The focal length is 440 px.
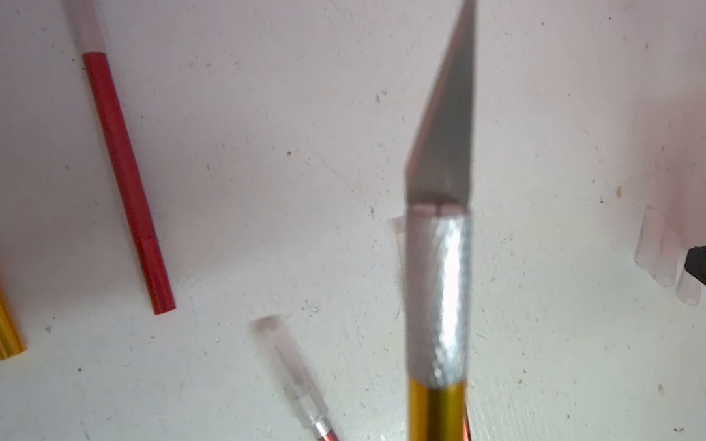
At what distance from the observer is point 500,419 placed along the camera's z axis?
9.05 inches

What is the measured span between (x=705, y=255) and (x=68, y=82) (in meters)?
0.36

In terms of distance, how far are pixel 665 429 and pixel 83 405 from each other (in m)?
0.34

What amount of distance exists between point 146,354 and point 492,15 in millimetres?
240

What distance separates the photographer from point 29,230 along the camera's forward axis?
17.5 cm

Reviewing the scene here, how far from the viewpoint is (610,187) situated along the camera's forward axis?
0.28 m

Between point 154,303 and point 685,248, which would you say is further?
point 685,248

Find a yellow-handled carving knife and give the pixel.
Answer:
[435,320]

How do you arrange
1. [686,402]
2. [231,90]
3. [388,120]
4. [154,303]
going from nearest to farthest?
1. [154,303]
2. [231,90]
3. [388,120]
4. [686,402]

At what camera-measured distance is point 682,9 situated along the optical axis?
32.3 centimetres

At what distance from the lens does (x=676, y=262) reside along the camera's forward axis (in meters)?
0.29

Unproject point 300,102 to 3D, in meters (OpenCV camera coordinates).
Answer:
(-0.022, -0.051, 0.210)

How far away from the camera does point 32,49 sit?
0.593 feet

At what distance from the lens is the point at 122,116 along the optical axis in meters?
0.19

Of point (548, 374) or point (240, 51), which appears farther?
point (548, 374)

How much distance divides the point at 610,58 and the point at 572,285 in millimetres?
157

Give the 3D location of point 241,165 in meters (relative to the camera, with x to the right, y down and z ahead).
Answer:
(-0.046, -0.022, 0.199)

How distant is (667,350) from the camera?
281 millimetres
